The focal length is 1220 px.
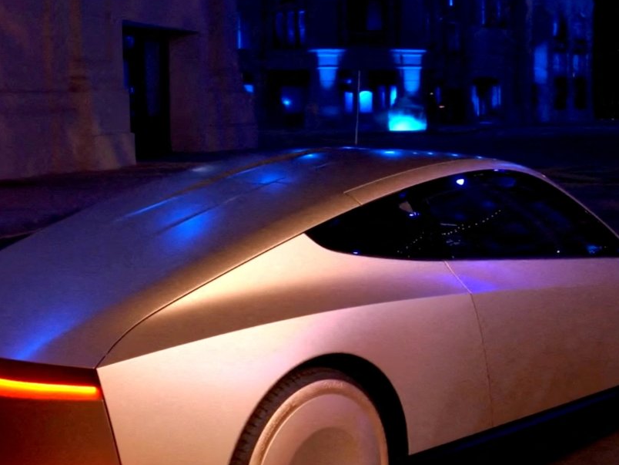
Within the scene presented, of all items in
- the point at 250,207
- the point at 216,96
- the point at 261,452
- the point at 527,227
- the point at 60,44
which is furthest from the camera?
the point at 216,96

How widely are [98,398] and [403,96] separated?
6748cm

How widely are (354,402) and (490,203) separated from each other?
5.26 ft

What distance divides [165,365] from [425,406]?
119 centimetres

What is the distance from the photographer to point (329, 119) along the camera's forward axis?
6970 centimetres

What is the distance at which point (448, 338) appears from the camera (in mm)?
4542

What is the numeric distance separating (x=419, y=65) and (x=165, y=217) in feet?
220

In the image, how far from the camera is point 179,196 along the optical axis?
16.4ft

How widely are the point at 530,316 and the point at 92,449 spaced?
2132mm

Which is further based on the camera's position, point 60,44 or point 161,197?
point 60,44

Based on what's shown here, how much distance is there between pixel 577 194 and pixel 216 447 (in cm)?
1845

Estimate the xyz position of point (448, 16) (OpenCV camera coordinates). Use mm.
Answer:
(8788, -13637, 76876)

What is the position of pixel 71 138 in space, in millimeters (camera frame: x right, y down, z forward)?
(-5043, -1999, 26424)

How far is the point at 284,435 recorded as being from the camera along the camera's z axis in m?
3.84

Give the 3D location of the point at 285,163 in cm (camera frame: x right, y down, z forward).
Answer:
(-10, -29, 524)

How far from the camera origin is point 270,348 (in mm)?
3854

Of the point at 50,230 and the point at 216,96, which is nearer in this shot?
the point at 50,230

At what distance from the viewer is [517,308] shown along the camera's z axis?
4924 millimetres

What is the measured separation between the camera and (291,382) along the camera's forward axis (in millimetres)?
3912

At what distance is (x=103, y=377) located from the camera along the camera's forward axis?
355 cm

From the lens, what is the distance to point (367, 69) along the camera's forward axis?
69636mm

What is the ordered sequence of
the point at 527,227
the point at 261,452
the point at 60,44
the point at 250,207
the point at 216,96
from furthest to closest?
the point at 216,96 > the point at 60,44 > the point at 527,227 > the point at 250,207 > the point at 261,452
